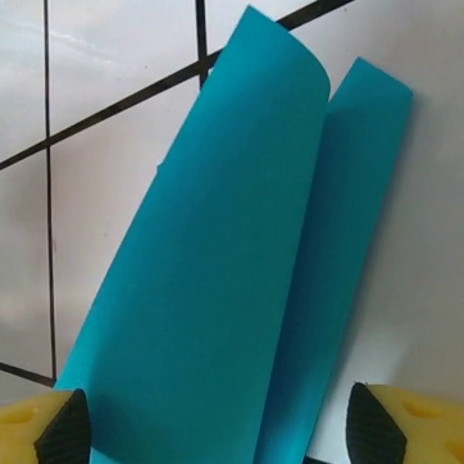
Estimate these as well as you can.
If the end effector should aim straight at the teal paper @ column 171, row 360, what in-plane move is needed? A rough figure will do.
Left: 1 cm; up: 1 cm.

